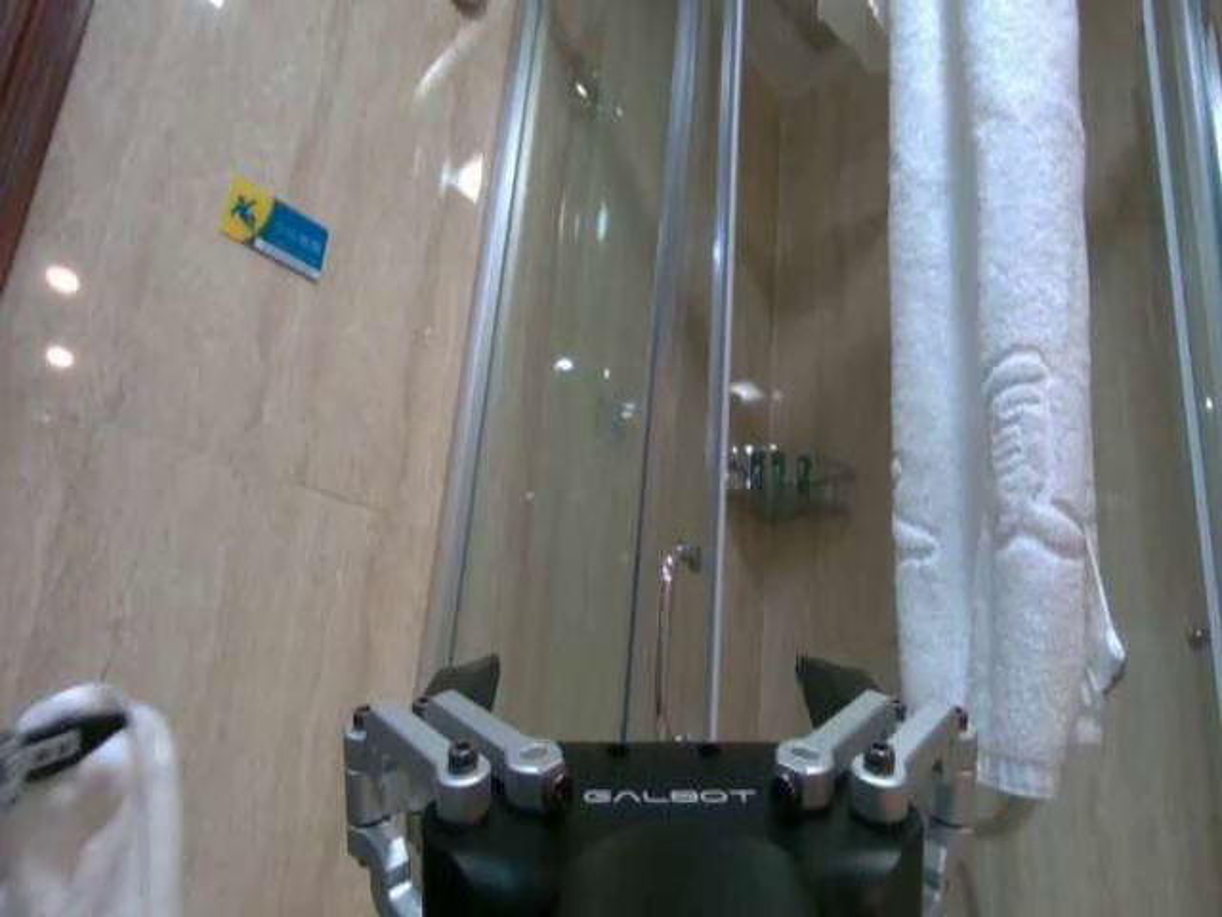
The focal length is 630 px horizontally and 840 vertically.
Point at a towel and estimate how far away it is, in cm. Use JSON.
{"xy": [1007, 635], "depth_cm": 39.5}
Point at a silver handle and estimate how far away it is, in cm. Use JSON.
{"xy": [684, 553], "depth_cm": 61.8}
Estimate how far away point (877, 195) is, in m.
1.461
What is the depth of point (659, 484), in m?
0.647
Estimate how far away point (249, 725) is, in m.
0.706
